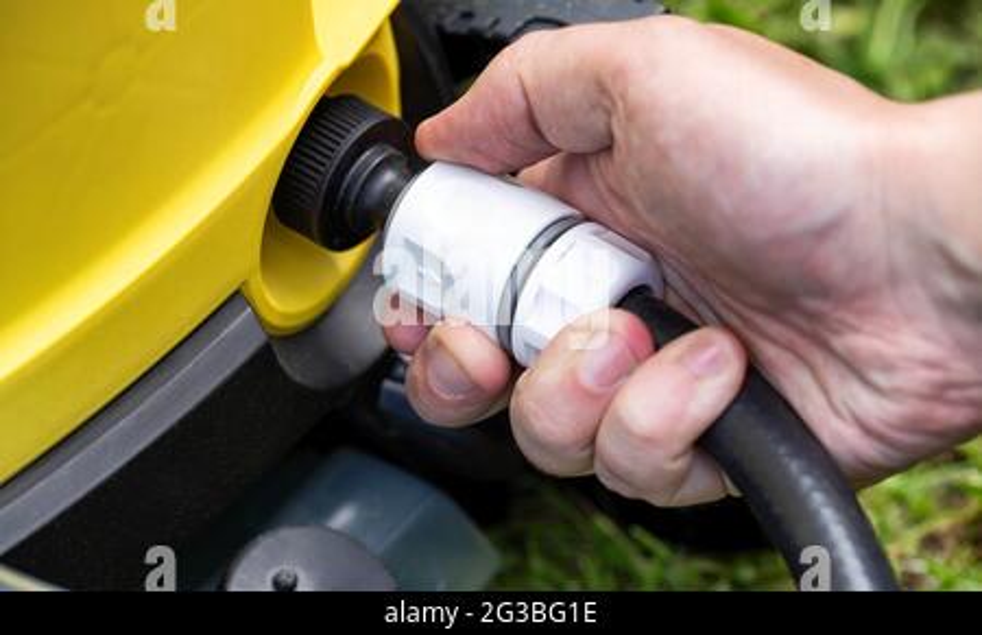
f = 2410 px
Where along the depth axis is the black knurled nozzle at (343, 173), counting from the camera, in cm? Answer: 51.6
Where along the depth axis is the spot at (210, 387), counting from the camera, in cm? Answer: 51.7
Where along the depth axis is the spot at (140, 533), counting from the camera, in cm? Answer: 52.0
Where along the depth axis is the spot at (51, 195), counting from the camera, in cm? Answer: 46.8
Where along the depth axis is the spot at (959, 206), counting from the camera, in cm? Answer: 48.3
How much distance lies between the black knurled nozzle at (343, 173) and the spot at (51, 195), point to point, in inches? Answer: 2.9
